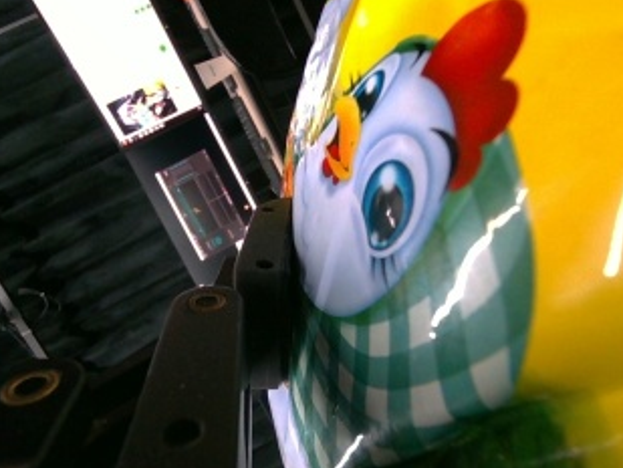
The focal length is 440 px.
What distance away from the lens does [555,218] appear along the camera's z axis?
0.05 m

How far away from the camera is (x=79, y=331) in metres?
2.41

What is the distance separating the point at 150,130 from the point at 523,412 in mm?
1897

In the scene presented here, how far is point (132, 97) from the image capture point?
174.1 centimetres

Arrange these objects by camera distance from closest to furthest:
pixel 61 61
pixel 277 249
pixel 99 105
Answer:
pixel 277 249
pixel 99 105
pixel 61 61

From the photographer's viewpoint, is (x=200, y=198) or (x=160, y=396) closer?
(x=160, y=396)

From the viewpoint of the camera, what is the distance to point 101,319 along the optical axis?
2.43m

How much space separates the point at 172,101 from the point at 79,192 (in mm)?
929

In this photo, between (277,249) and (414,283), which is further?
(277,249)

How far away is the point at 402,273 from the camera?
0.07 metres

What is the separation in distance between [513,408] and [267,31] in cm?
124.0

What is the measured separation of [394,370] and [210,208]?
6.023ft

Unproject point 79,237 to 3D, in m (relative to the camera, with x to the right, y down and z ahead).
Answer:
(-1.230, 0.016, 2.352)

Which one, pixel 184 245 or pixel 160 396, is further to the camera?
pixel 184 245

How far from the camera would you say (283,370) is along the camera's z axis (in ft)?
0.33

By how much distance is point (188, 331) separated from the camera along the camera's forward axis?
0.08 m

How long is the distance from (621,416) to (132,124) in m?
1.93

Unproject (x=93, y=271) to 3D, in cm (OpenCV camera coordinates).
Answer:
(-117.3, 20.2, 238.7)

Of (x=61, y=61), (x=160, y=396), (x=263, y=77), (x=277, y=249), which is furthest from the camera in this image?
(x=61, y=61)

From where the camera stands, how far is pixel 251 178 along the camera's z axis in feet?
6.18

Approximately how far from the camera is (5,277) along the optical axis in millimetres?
2284

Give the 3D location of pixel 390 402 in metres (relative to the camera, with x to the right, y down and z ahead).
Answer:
(0.013, 0.027, 0.070)
